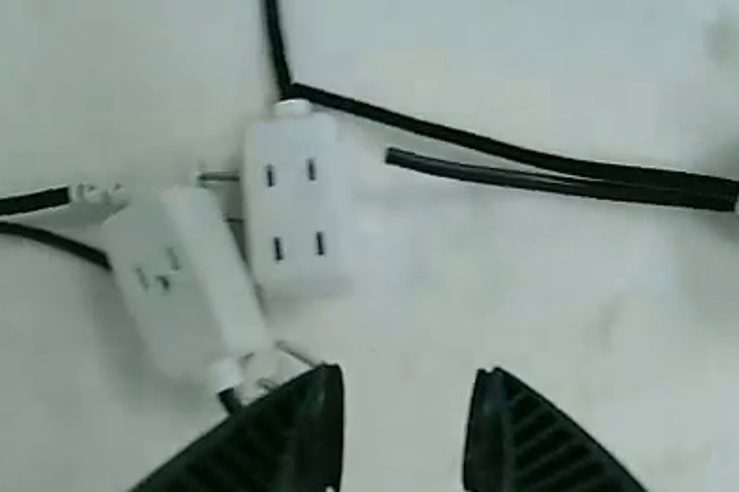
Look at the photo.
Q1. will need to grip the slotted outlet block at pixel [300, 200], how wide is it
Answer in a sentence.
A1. It's about 2.9 cm across.

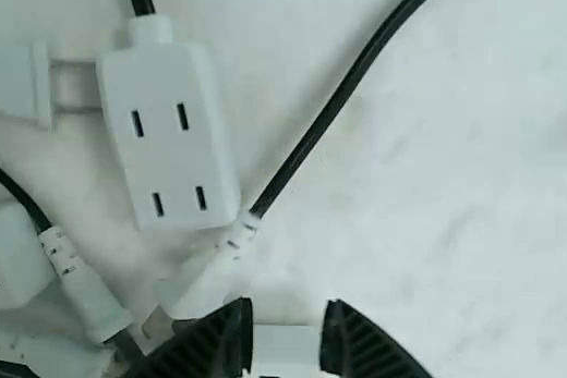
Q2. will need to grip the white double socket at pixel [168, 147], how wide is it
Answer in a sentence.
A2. It's about 2.8 cm across.

